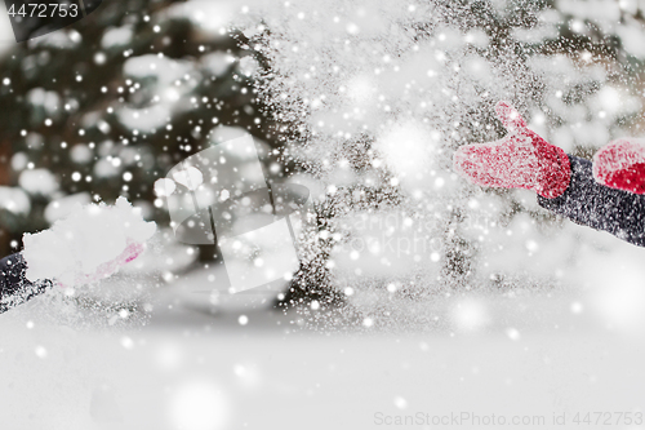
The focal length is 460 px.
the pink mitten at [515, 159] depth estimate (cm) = 83.5
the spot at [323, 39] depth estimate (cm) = 124.7
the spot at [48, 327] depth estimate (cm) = 123.0
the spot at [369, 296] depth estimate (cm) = 124.5
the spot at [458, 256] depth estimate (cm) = 124.1
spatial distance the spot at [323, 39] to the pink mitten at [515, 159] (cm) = 65.8
